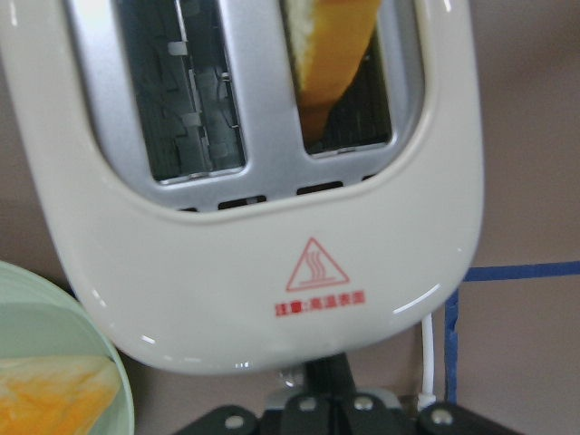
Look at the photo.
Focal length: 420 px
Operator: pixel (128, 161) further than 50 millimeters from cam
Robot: yes
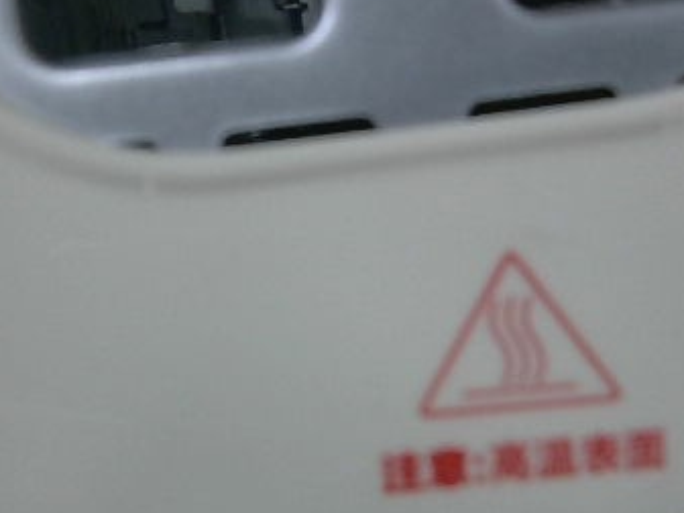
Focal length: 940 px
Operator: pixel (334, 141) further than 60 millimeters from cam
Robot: yes
